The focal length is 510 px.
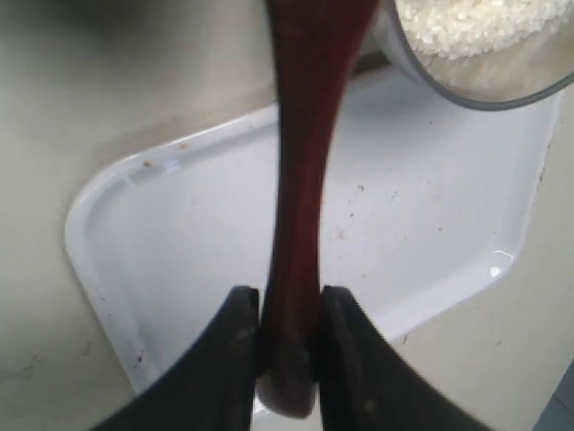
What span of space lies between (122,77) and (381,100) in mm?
113

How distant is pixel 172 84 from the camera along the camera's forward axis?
0.175 meters

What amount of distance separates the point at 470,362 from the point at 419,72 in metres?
0.368

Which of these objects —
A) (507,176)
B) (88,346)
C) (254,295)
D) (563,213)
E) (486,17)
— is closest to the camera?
(254,295)

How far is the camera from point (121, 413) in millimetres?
70

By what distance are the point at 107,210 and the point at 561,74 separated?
0.168 metres

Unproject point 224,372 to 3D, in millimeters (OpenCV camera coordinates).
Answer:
(-10, 24, 81)

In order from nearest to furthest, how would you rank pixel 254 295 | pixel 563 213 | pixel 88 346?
pixel 254 295, pixel 88 346, pixel 563 213

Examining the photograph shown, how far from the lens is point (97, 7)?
0.496ft

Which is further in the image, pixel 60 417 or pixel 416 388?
pixel 60 417

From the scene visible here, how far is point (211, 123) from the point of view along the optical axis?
0.191m

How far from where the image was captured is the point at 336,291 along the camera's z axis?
0.113 metres

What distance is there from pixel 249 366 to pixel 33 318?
5.62 inches

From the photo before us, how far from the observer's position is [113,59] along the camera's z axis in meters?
0.162

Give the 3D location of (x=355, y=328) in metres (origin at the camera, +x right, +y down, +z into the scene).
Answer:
(0.013, 0.021, 0.096)

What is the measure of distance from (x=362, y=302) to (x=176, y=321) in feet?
0.382

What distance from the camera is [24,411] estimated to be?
22.6cm

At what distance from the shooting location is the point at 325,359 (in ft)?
0.338

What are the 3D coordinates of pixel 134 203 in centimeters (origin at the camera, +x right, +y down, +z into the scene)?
(-5.7, -0.5, 19.3)

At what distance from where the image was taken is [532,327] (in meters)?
0.471

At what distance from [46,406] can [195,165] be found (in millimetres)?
127

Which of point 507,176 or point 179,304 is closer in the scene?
point 179,304

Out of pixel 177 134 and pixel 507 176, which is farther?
pixel 507 176
